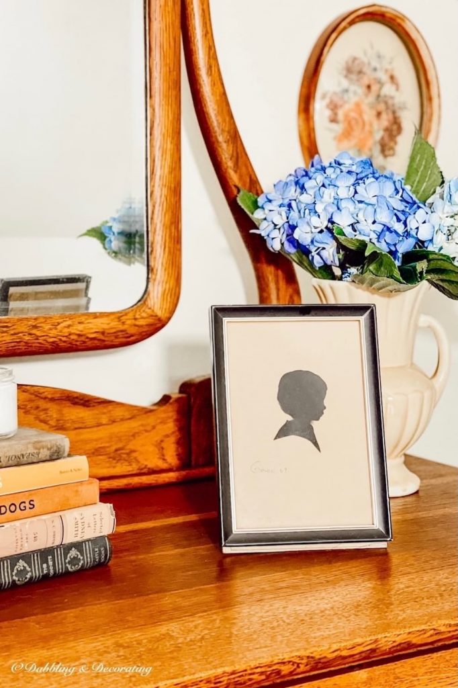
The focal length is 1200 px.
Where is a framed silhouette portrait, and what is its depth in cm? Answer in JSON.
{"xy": [299, 427], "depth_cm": 104.5}
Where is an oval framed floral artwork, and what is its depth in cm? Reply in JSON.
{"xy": [369, 89], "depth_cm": 137.7}
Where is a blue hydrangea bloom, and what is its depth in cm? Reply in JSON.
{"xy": [343, 207], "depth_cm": 109.0}
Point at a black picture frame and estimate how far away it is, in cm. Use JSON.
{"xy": [373, 436], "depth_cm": 105.1}
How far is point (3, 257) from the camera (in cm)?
112.2
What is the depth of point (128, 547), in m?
1.026
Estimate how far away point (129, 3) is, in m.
1.180
